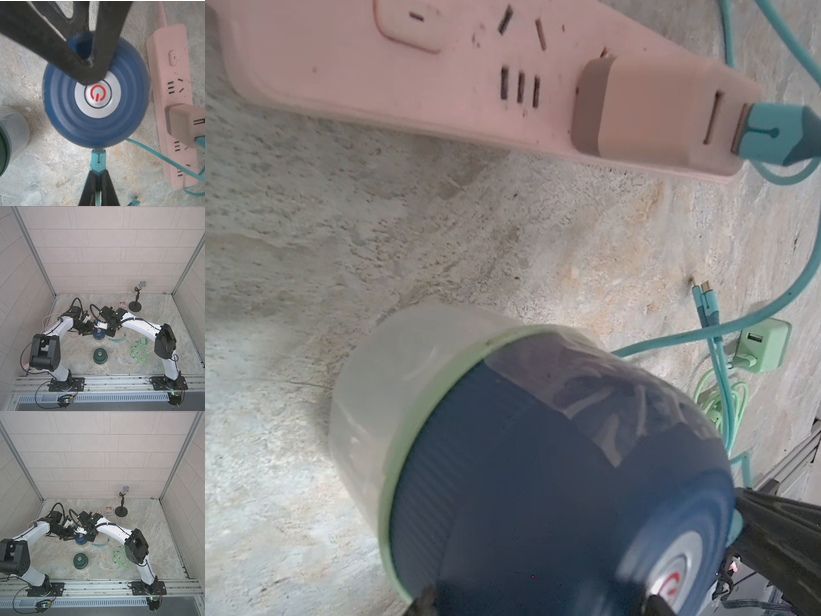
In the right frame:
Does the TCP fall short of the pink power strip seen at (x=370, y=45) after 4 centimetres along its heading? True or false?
true

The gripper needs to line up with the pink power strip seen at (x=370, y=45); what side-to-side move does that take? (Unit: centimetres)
left 4

